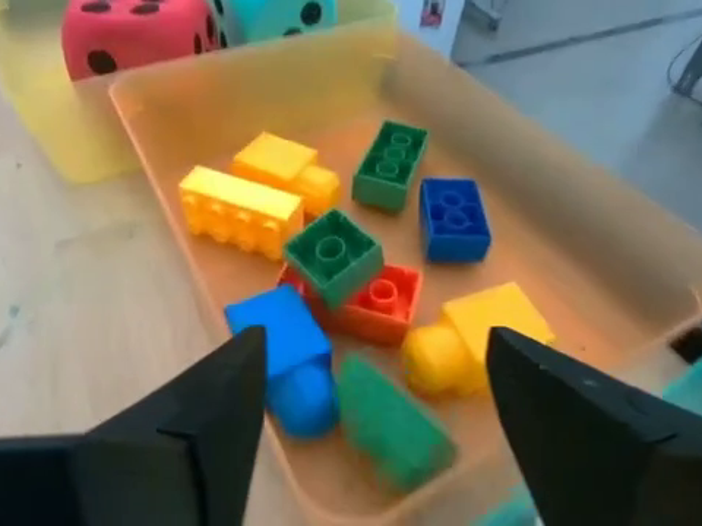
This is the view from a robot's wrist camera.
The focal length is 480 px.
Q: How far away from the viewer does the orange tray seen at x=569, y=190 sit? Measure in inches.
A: Maybe 9.5 inches.
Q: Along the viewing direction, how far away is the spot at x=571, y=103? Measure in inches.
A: Close to 80.1 inches.
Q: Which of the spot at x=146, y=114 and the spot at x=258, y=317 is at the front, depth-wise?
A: I'd say the spot at x=258, y=317.
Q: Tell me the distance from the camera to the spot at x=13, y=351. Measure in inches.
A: Looks like 8.3 inches.
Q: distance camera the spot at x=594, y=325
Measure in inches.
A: The spot at x=594, y=325 sits about 9.4 inches away.
